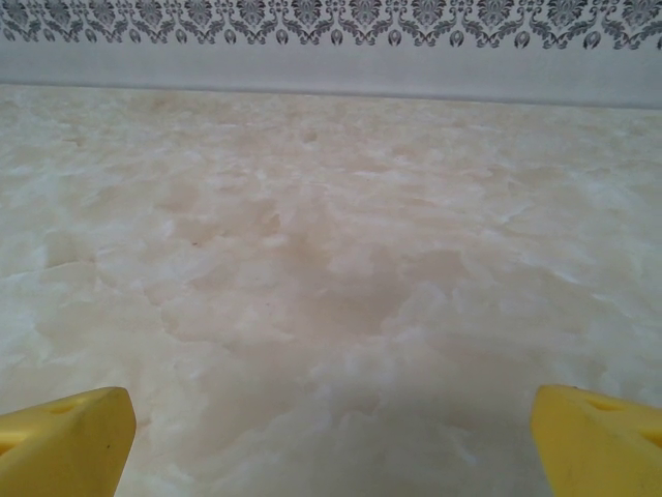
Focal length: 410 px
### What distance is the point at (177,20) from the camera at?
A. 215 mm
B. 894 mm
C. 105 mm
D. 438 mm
D. 438 mm

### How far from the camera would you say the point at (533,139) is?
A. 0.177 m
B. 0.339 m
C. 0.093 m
B. 0.339 m

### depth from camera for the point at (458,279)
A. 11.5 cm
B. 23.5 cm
B. 23.5 cm

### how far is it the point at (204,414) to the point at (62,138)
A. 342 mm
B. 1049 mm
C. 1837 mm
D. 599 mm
A. 342 mm

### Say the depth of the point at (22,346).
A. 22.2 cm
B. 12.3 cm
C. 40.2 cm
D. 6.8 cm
A. 22.2 cm

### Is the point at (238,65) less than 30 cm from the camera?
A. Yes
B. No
B. No

